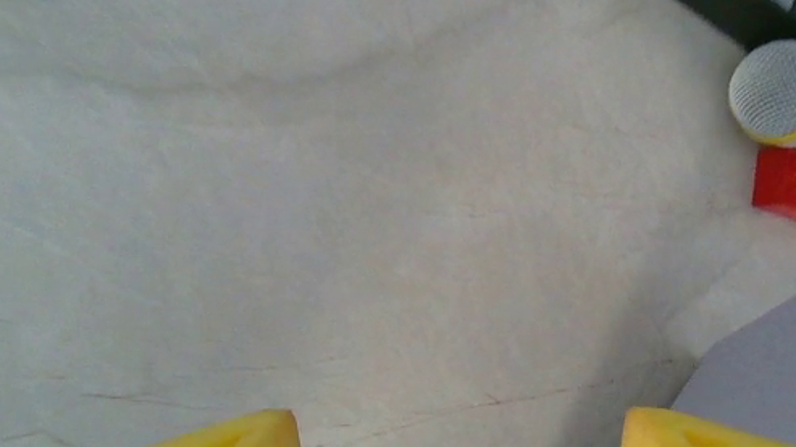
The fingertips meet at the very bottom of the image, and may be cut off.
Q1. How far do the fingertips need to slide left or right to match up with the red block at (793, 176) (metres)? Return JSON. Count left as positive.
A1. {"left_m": -0.175}

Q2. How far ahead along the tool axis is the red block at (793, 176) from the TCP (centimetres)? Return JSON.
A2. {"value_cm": 23.1}

